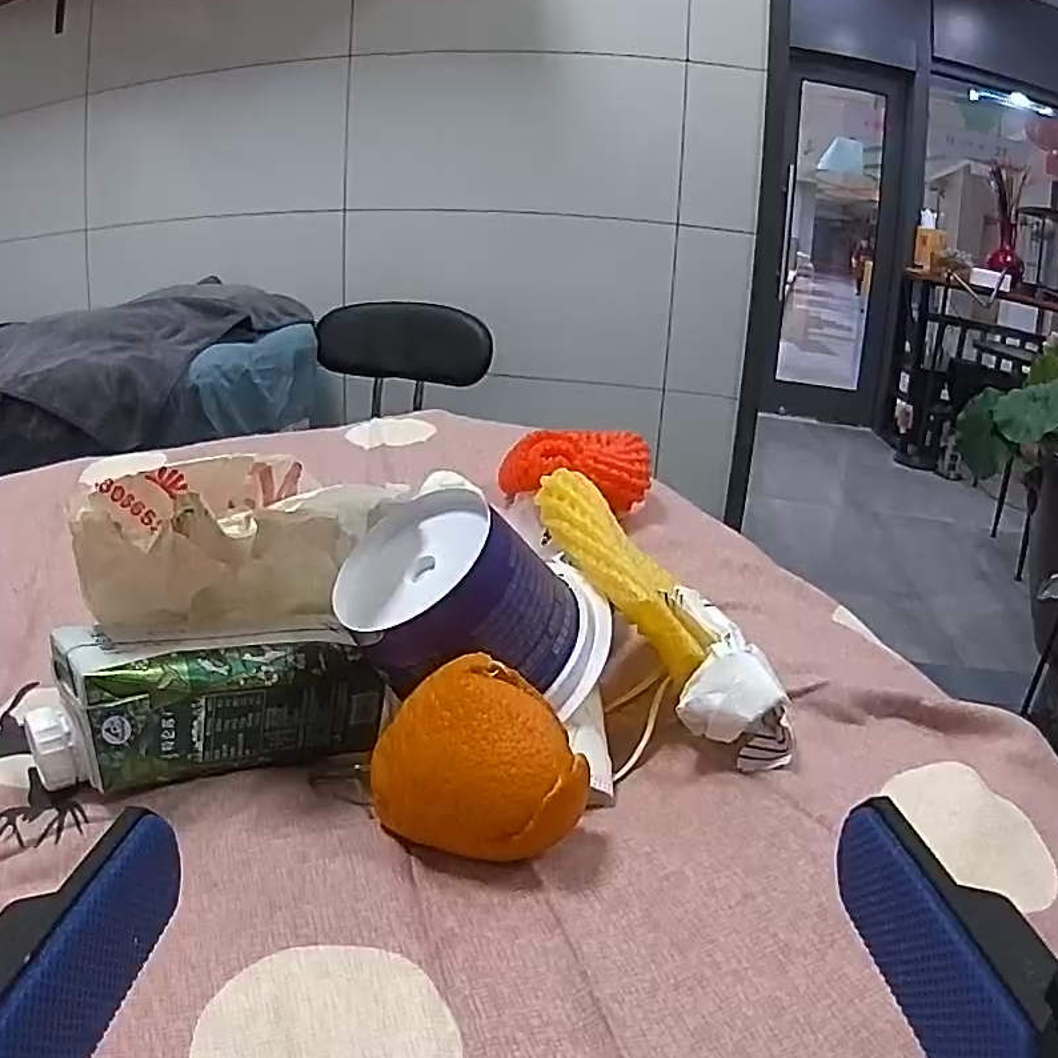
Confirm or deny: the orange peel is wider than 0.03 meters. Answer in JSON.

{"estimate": true}

